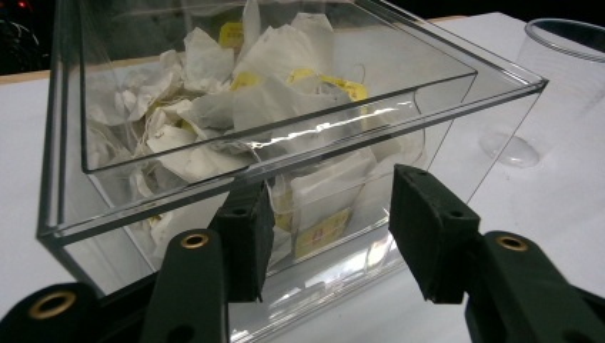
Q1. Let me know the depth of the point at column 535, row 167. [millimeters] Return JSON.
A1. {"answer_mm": 252}

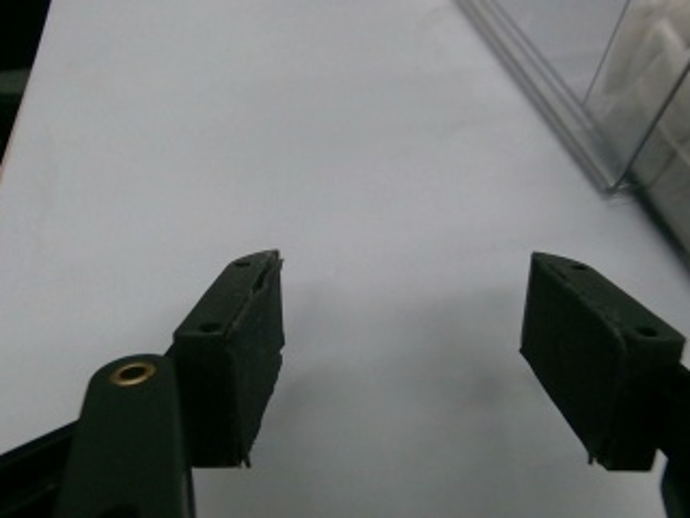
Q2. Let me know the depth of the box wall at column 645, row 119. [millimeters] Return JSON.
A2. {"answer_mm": 128}

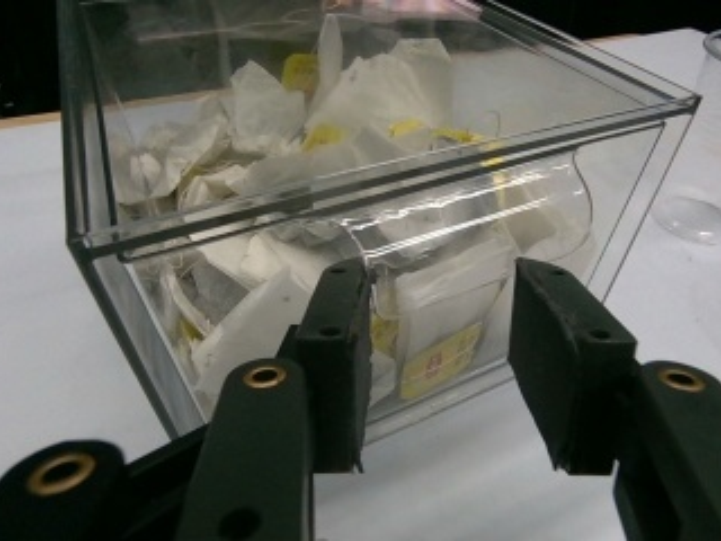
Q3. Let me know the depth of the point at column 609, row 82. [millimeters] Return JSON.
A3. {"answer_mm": 146}

